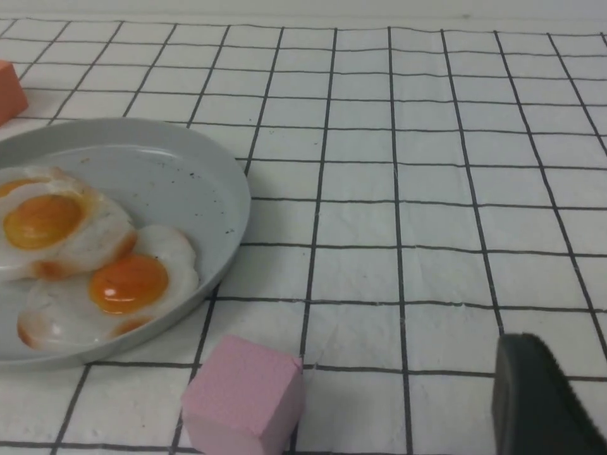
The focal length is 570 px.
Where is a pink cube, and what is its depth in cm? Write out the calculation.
Pixel: (244, 395)
Edge pixels: (188, 385), (297, 420)
Size in the image = sqrt((297 - 188)**2 + (420 - 385)**2) = 114 px
Real size ~ 4.6 cm
Distance = focal length * real size / size in the image = 570 * 4.6 / 114 = 23.0 cm
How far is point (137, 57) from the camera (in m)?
0.469
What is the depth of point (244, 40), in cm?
49.6
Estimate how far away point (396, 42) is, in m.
0.498
